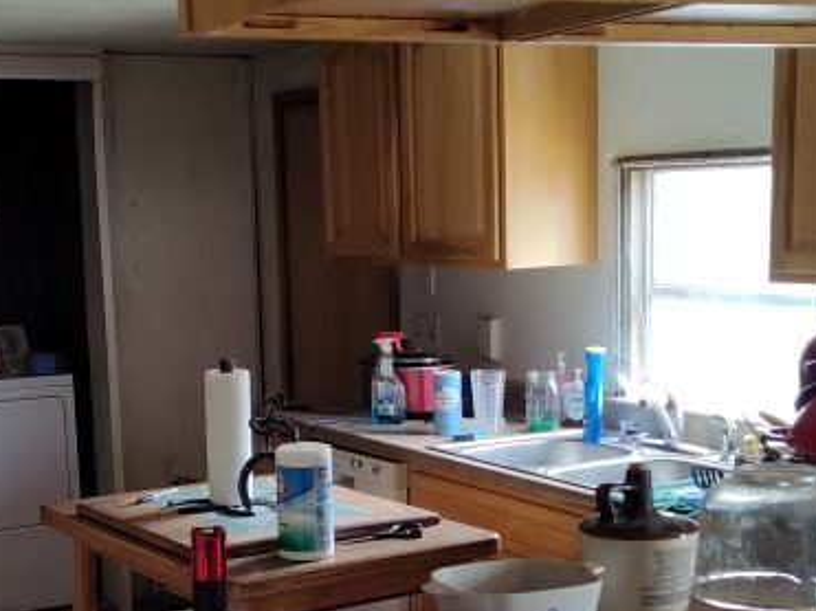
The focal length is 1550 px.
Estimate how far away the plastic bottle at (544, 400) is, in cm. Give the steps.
Opposite edges: (542, 370), (543, 431)
True span: about 18.0 cm
Apparent span = sqrt((543 - 542)^2 + (431 - 370)^2) = 61 px
Depth = focal length * true span / apparent span = 1550 * 18.0 / 61 = 457.4 cm
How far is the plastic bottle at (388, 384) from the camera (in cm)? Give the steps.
Opposite edges: (388, 332), (388, 425)
True span: about 28.8 cm
Apparent span = 425 - 332 = 93 px
Depth = focal length * true span / apparent span = 1550 * 28.8 / 93 = 480.0 cm
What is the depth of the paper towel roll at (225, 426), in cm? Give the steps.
Opposite edges: (226, 360), (230, 511)
True span: about 33.2 cm
Apparent span = sqrt((230 - 226)^2 + (511 - 360)^2) = 151 px
Depth = focal length * true span / apparent span = 1550 * 33.2 / 151 = 340.8 cm
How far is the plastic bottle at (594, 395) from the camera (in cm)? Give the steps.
Opposite edges: (595, 345), (592, 444)
True span: about 28.1 cm
Apparent span = sqrt((595 - 592)^2 + (444 - 345)^2) = 99 px
Depth = focal length * true span / apparent span = 1550 * 28.1 / 99 = 439.9 cm
